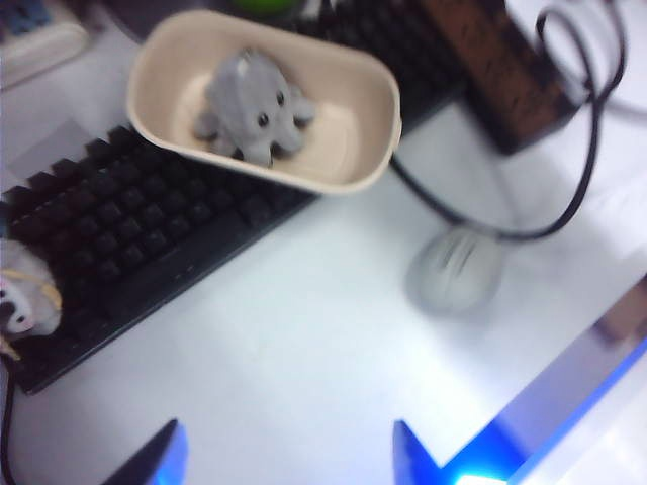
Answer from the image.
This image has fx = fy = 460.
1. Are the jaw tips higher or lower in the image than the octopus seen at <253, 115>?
lower
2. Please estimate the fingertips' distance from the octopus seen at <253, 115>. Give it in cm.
about 25.9 centimeters
